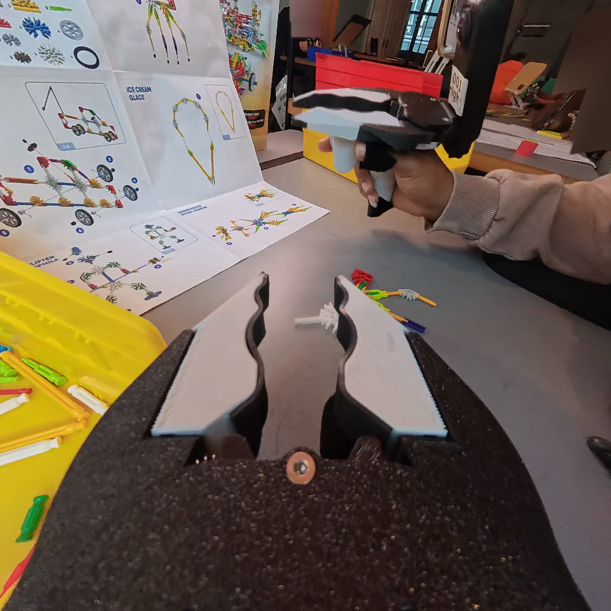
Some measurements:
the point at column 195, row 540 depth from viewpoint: 4.3 centimetres.
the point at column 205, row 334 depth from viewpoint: 9.3 centimetres.
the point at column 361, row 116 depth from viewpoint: 24.5 centimetres.
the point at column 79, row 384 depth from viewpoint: 17.1 centimetres.
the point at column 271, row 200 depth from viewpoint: 41.7 centimetres.
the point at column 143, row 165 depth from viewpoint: 31.6 centimetres.
